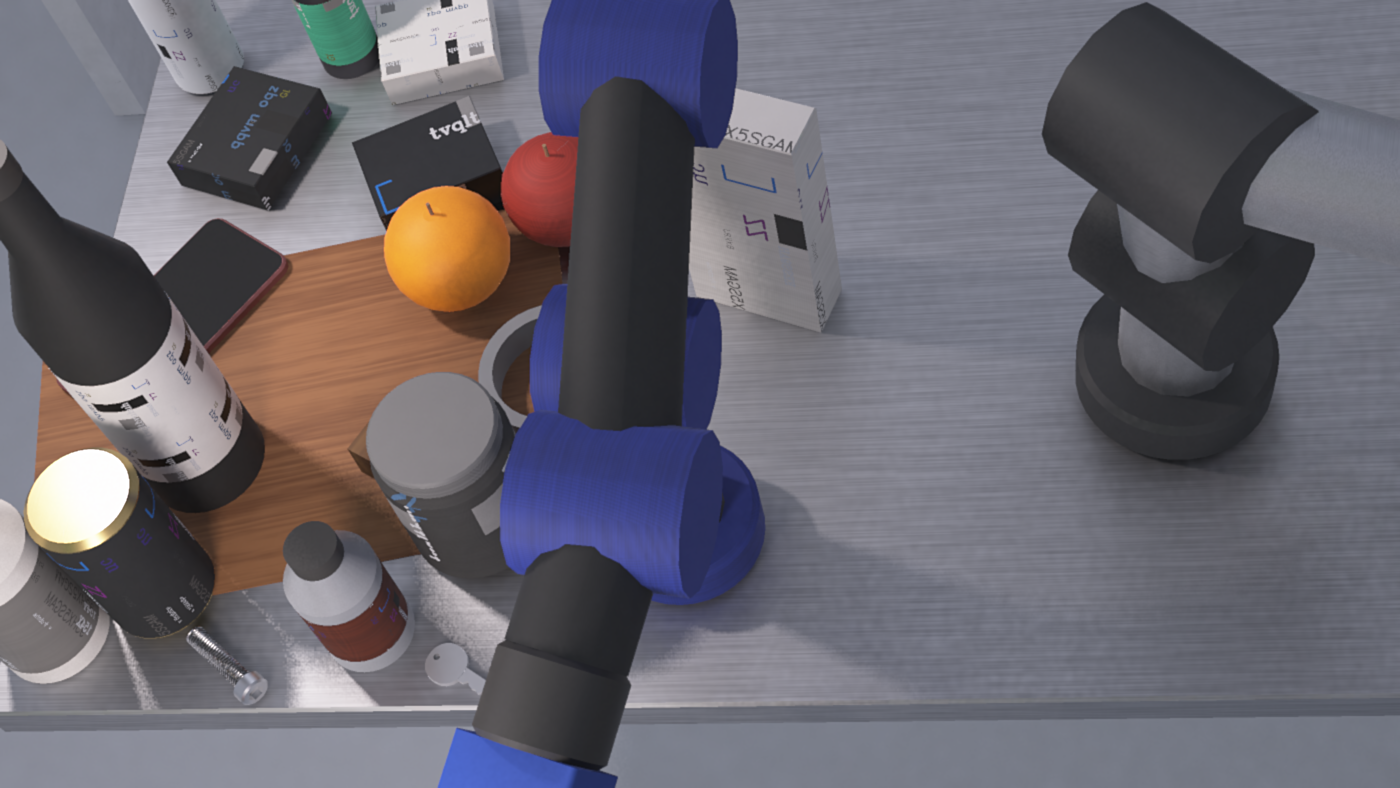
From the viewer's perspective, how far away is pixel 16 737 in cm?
211.0

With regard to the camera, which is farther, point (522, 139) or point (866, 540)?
point (522, 139)

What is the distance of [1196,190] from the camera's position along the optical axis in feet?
2.676

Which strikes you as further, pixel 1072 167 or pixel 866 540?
pixel 866 540

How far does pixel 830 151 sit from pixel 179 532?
0.482m

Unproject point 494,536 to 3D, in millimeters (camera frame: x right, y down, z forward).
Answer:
(-117, 81, 1036)

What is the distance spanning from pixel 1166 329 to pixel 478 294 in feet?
1.418

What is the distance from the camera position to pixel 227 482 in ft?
3.655

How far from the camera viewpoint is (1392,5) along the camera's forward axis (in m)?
1.200

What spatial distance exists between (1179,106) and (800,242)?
28.4 centimetres

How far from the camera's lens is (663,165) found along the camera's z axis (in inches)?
32.60

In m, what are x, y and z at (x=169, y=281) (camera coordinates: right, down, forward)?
(-0.356, -0.076, 1.219)

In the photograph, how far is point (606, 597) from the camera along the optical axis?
0.758 meters

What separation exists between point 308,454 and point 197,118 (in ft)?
0.934

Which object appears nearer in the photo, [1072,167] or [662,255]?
[662,255]

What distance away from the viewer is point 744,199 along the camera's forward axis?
1040 millimetres

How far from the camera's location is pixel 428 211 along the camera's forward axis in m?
1.132
